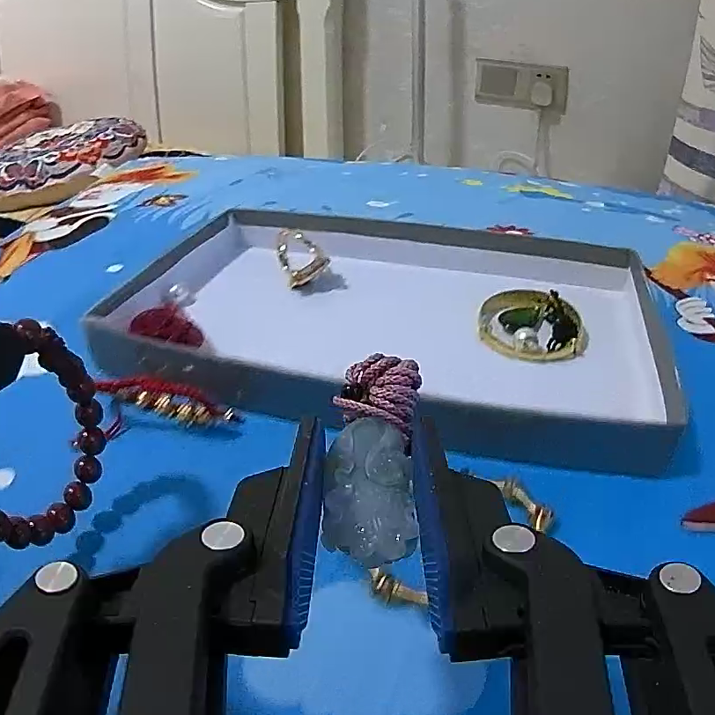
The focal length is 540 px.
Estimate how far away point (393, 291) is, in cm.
34.3
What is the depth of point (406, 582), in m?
0.170
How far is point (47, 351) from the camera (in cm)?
15.4
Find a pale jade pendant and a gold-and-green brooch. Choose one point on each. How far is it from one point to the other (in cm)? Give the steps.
Pale jade pendant: pixel (372, 496), depth: about 11.1 cm
Gold-and-green brooch: pixel (531, 323), depth: about 29.8 cm
Difference across the image: about 9.6 cm
Depth difference = 29.8 - 11.1 = 18.7 cm
Straight-line distance = sqrt(difference across the image^2 + depth difference^2) = sqrt(9.6^2 + 18.7^2) = 21.0 cm
